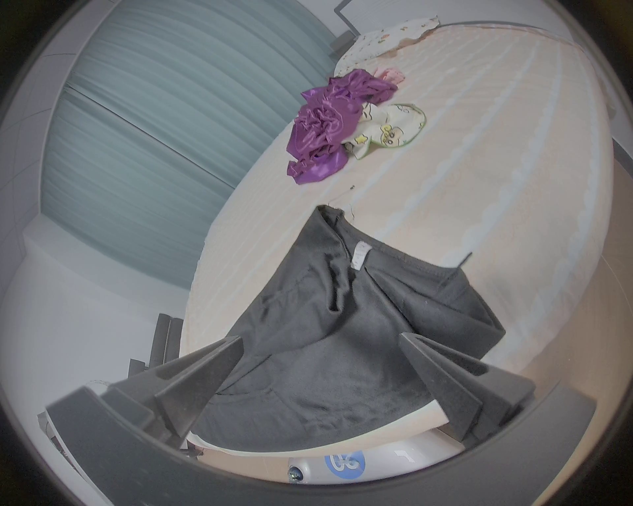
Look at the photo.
Is the surface at (419, 336) out past 5cm from the camera? Write 1 for yes and 0 for no.

1

In three-dimensional space, how far apart are the surface at (354, 342) and the surface at (164, 242)?

roughly 227cm

Can you tell how far the surface at (164, 242) is from the camera?

roughly 155cm

